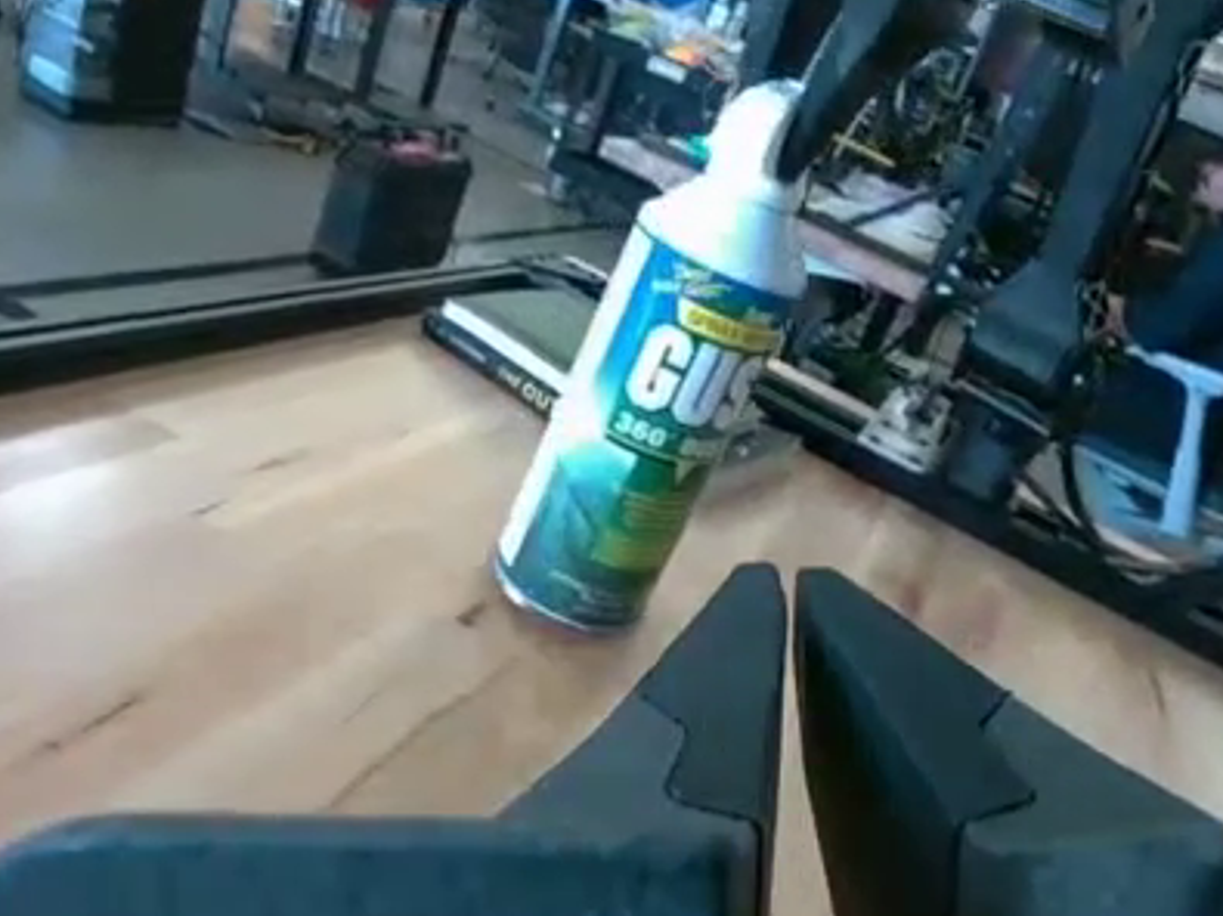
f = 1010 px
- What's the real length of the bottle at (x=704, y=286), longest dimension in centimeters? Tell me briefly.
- 21.4 cm end to end.
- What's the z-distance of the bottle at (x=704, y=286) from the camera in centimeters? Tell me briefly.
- It's roughly 33.7 cm from the lens.
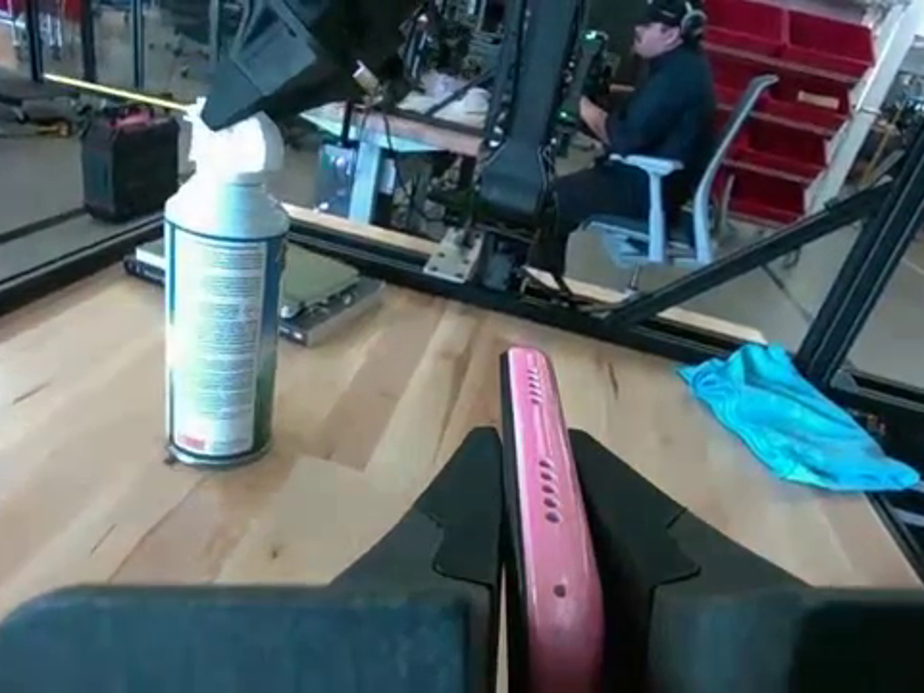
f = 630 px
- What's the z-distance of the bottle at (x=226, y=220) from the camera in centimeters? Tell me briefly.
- It's roughly 33.0 cm from the lens.
